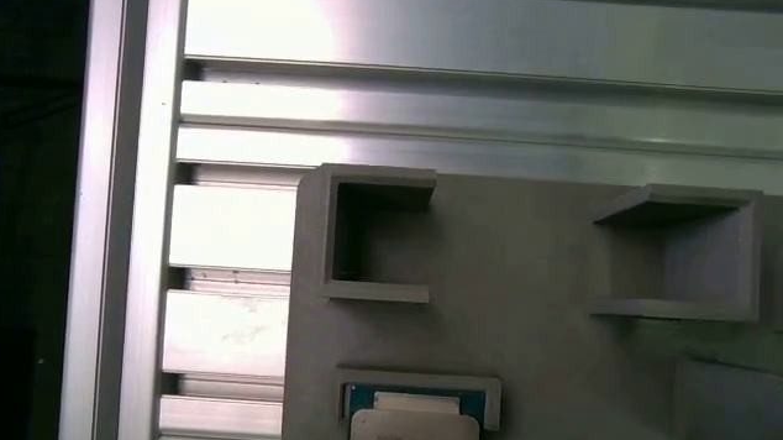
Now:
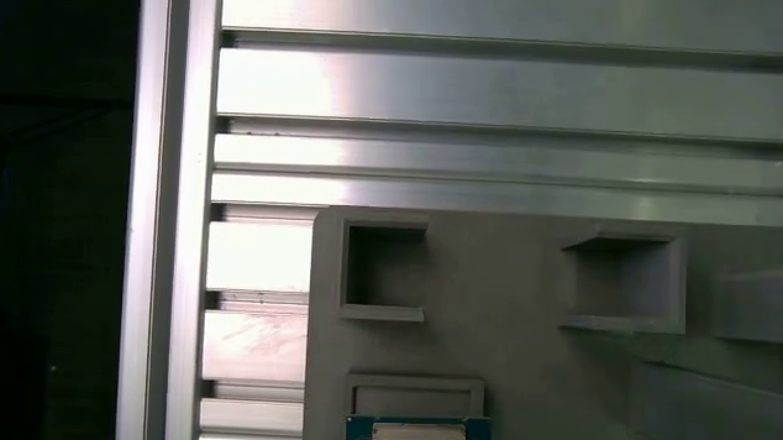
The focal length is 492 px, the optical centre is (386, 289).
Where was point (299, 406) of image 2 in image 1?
[278, 405]
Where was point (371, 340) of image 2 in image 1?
[364, 328]
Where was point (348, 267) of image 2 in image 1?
[336, 234]
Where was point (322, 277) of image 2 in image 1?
[305, 247]
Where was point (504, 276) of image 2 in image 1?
[525, 253]
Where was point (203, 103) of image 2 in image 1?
[169, 40]
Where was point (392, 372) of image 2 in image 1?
[389, 367]
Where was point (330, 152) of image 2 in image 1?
[319, 104]
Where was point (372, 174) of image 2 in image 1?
[368, 131]
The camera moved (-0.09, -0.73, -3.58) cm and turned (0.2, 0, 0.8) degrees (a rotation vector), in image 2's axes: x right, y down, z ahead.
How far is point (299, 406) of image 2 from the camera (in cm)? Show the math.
Match in image 1: (278, 405)
Lens distortion: small
Corrected for the turn = (278, 405) rotated by (-0.2, 0, -0.8) degrees = (280, 408)
Shift in x = 280 - 299 = -19 px
Pixels from centre = 280 - 386 = -106 px
Depth = (focal length · move right - pixels from centre · move ahead) / shift = (492 · (-0.09) - (-106) · (-3.58)) / (-19) = (-44.28 - 379.48) / (-19) = -423.76 / (-19) = 22.3 cm
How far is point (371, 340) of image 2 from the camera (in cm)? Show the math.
Match in image 1: (364, 328)
Lens distortion: small
Corrected for the turn = (364, 328) rotated by (-0.2, 0, -0.8) degrees = (365, 330)
Shift in y = 330 - 340 = -10 px
Pixels from centre = 330 - 289 = 41 px
Depth = (focal length · move down - pixels from centre · move ahead) / shift = (492 · (-0.73) - 41 · (-3.58)) / (-10) = (-359.16 - (-146.78)) / (-10) = -212.38 / (-10) = 21.2 cm
